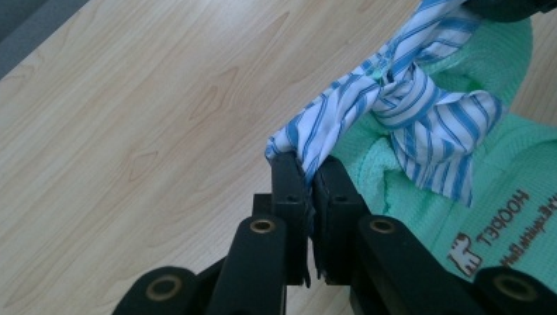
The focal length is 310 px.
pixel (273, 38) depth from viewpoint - 27 cm
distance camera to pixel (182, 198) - 23 cm
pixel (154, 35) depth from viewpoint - 29 cm
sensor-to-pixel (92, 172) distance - 25 cm
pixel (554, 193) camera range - 20 cm
